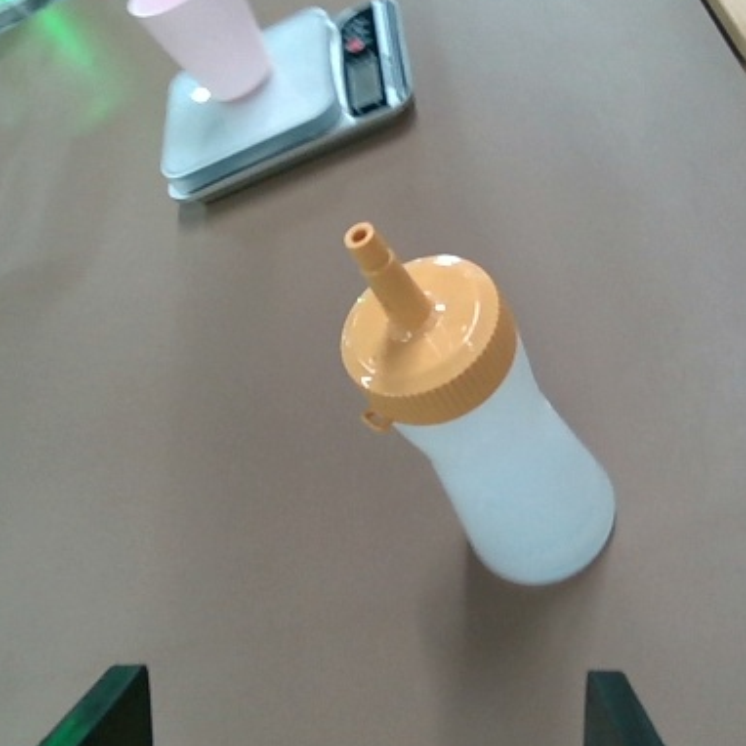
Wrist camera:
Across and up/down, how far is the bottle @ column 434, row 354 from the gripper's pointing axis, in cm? 1.4 to the right; 6.9 up
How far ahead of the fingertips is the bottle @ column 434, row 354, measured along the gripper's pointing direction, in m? 0.063
